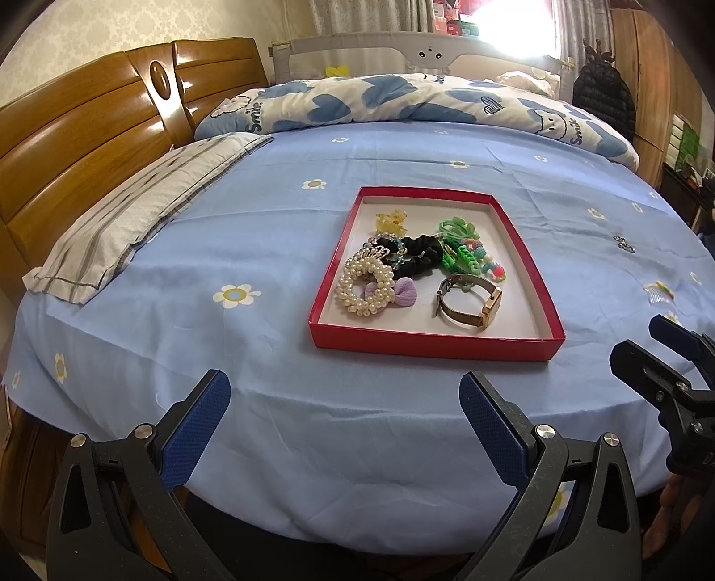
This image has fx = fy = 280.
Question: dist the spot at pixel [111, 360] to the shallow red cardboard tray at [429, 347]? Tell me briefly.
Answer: About 320mm, straight-line.

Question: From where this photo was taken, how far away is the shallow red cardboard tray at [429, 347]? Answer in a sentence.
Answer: The shallow red cardboard tray at [429, 347] sits about 194mm away.

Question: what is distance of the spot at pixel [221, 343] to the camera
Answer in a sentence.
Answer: The camera is 227mm from the spot at pixel [221, 343].

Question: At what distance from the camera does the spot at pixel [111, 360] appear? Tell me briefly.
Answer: About 215mm.

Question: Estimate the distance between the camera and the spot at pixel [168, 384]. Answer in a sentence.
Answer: The spot at pixel [168, 384] sits about 200mm away.

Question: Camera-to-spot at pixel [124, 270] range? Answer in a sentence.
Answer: The camera is 347mm from the spot at pixel [124, 270].

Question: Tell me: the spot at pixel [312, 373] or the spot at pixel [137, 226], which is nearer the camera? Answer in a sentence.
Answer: It's the spot at pixel [312, 373].

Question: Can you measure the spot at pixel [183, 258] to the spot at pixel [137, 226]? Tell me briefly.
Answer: Best guess: 177mm.

